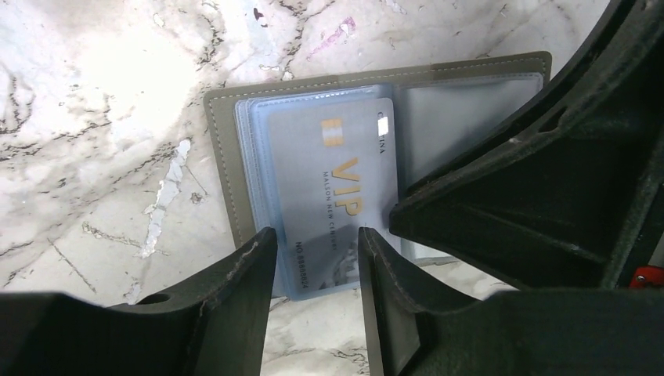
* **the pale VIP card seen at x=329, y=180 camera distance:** 15 centimeters
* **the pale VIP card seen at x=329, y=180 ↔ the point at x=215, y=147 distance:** 5 centimeters
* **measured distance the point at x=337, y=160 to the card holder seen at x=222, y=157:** 5 centimeters
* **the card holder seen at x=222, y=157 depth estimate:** 15 centimeters
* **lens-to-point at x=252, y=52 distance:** 14 centimeters
